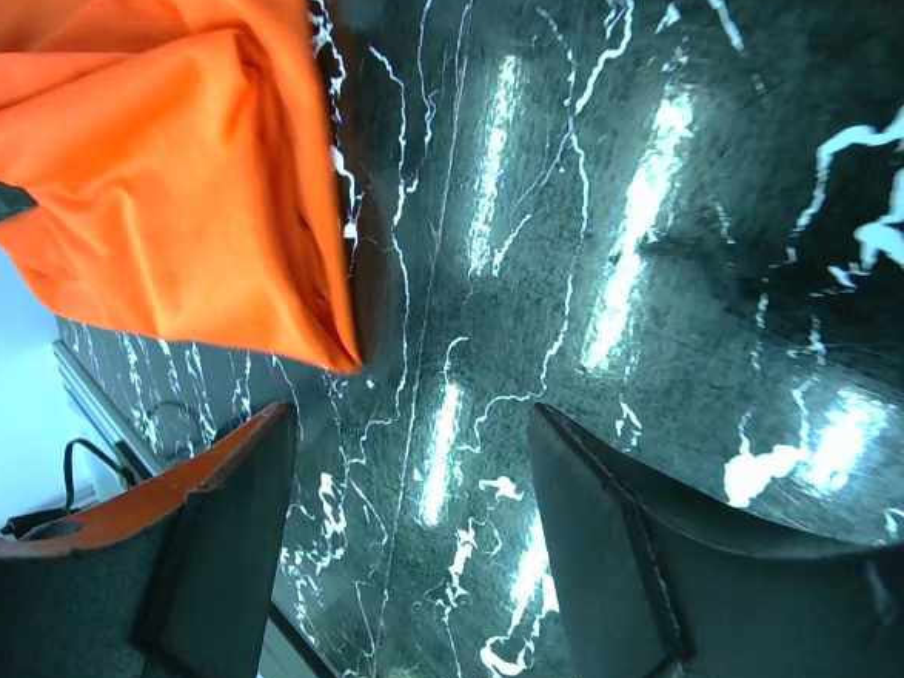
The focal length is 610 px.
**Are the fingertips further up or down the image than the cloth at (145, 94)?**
Down.

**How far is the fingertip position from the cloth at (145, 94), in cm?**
Around 19.4 cm.

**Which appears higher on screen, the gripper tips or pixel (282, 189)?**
Pixel (282, 189).

